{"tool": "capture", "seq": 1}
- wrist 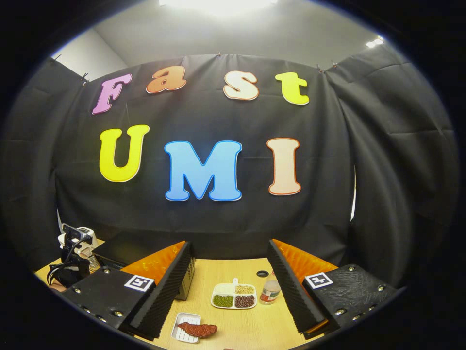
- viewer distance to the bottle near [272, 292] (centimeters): 31.3
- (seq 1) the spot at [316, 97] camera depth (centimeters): 69.0
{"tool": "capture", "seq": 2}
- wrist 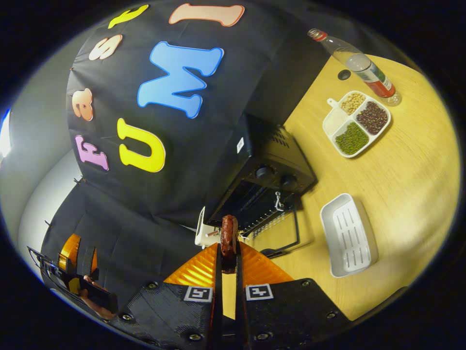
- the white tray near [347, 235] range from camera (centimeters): 19.2
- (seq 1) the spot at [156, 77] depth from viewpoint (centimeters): 60.5
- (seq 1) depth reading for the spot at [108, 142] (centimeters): 57.0
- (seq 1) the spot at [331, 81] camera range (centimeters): 64.6
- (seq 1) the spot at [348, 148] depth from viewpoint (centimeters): 63.0
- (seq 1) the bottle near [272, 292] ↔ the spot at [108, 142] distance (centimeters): 96.2
